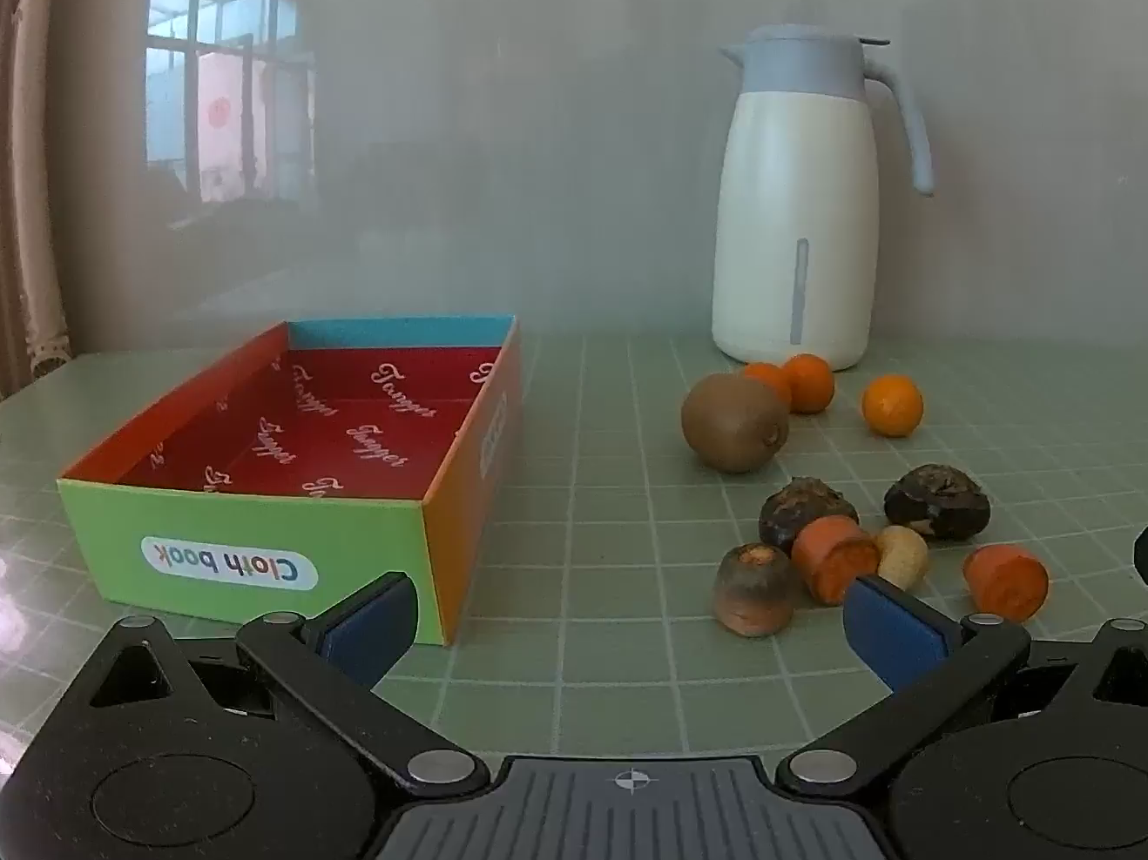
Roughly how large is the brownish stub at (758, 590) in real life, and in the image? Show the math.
Real size ≈ 3.4 cm
Endpoints: (758, 542), (758, 637)
Apparent size = 637 - 542 = 95 px
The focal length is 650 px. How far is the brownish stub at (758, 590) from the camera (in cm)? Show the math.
Distance from the camera = focal length · real size / apparent size = 650 · 3.4 / 95 = 23.3 cm
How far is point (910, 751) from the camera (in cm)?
6.1
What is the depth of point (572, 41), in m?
0.509
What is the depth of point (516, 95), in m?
0.527
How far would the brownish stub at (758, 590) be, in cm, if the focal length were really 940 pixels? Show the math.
Distance from the camera = focal length · real size / apparent size = 940 · 3.4 / 95 = 33.6 cm
